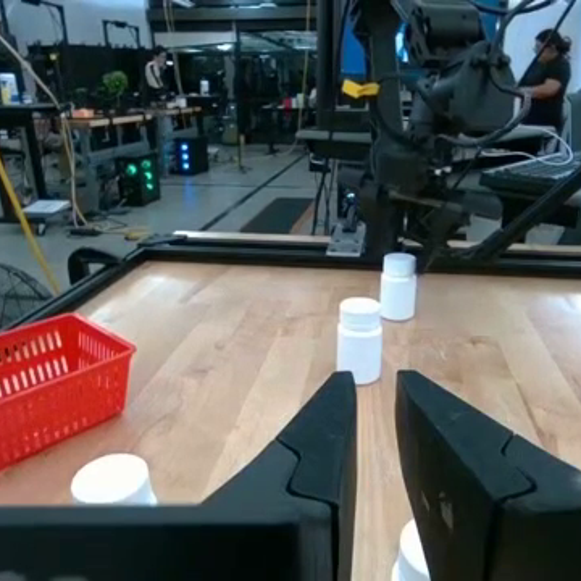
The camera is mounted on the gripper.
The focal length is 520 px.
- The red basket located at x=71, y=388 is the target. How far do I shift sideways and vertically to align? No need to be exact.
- 197 mm left, 140 mm down
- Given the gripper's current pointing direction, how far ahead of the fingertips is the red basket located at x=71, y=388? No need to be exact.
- around 242 mm
